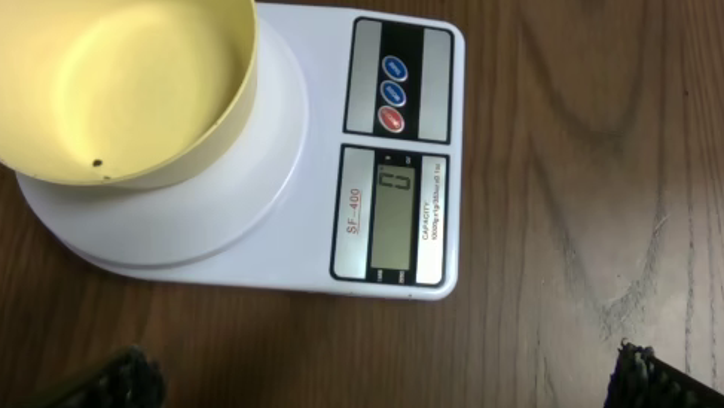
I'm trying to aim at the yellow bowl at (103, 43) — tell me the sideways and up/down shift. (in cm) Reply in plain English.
Go 13.6cm to the left and 4.2cm up.
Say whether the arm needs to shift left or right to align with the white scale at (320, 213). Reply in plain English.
I'd say left.
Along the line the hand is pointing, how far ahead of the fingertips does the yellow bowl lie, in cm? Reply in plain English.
16.9cm from the fingertips.
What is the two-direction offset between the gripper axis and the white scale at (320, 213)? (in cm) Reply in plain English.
Shift 3.3cm to the left and 3.4cm down.
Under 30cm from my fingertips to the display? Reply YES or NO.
YES.
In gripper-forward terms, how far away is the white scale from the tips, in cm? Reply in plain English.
Around 14.0cm forward.
